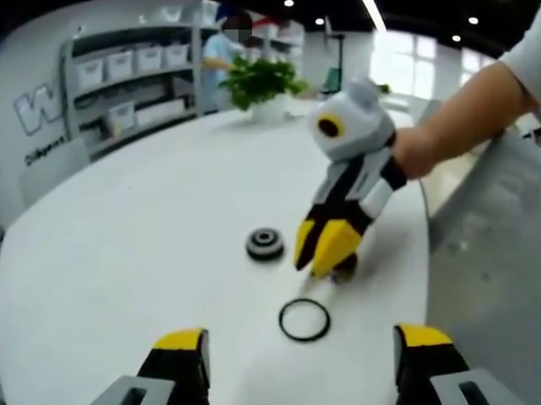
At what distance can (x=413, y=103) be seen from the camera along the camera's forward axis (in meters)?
3.536

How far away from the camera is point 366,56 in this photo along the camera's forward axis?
143.52 inches

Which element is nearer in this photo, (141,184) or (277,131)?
(141,184)

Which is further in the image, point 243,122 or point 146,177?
point 243,122

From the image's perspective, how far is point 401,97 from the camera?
363.8 centimetres

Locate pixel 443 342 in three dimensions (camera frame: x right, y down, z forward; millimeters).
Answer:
(70, 56, 58)

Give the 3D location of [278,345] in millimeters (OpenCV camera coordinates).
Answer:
(4, 115, 155)

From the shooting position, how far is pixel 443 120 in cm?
20.3

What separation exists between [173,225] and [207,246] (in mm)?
83

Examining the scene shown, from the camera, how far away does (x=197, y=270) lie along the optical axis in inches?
9.23

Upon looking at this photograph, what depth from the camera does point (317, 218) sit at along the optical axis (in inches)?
8.41

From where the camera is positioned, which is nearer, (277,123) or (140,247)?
(140,247)

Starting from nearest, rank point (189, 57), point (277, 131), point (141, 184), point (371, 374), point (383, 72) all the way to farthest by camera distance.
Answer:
point (371, 374)
point (141, 184)
point (277, 131)
point (189, 57)
point (383, 72)

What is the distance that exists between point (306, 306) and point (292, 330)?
0.028 meters

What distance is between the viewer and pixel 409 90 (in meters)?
3.468

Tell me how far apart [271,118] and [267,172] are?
0.520 m

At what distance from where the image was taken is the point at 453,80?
2.813 m

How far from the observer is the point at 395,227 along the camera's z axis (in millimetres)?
275

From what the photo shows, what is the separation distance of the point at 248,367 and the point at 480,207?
1.057ft

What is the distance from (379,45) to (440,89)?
4.972ft

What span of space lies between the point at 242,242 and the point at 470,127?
0.326 meters

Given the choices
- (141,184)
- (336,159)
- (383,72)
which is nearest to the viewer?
(336,159)

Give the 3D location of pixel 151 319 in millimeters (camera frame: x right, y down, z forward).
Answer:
(-123, 110, 179)
